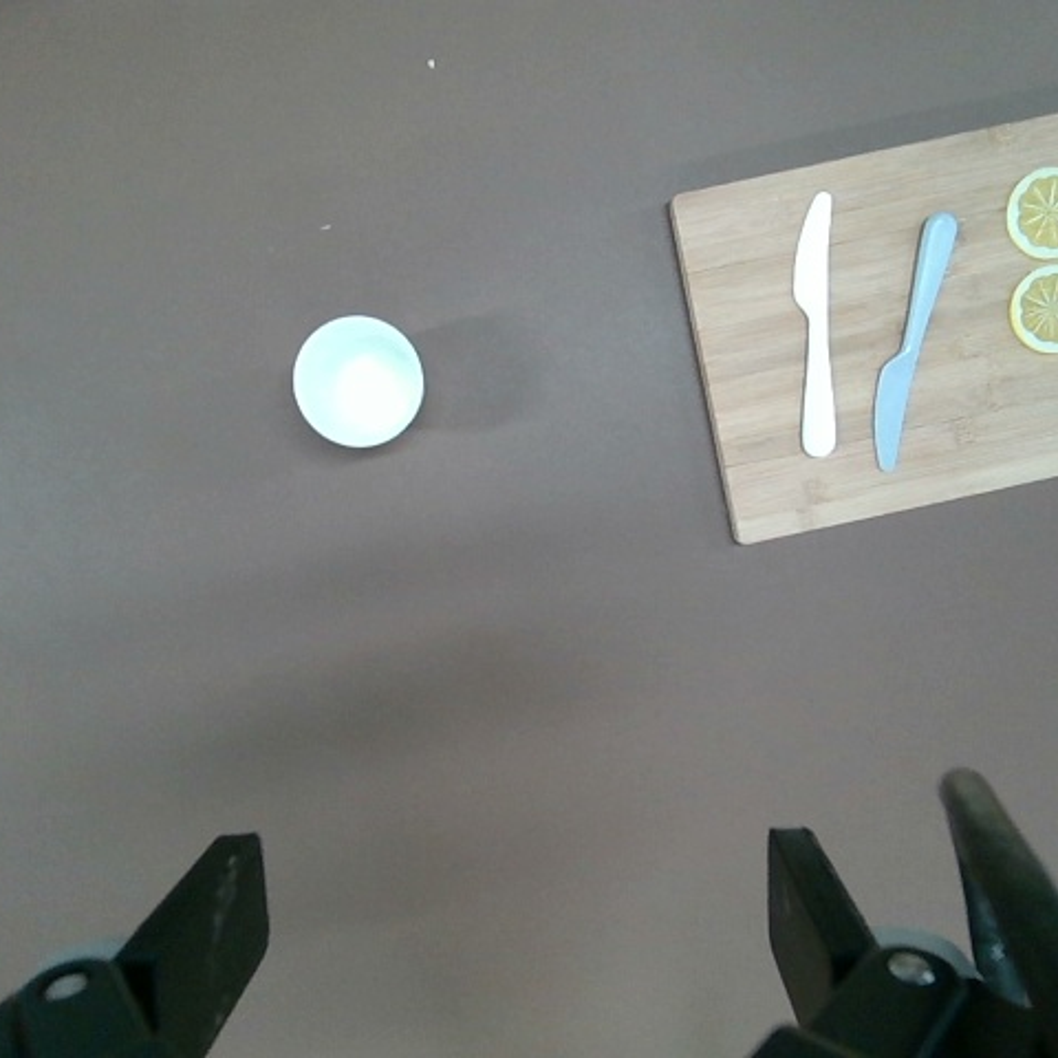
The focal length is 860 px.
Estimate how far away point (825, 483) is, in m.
0.58
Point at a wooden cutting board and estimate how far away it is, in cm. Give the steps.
Position in the image: (1003, 413)
Edge pixels: (909, 147), (981, 490)
Span in the image = √((981 − 909)² + (490 − 147)²) = 350 px
Physical span ≈ 23.4 cm
Depth = focal length × physical span / span in the image = 860 × 23.4 / 350 = 57.5 cm
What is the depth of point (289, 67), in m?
0.55
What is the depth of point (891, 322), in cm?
56.8
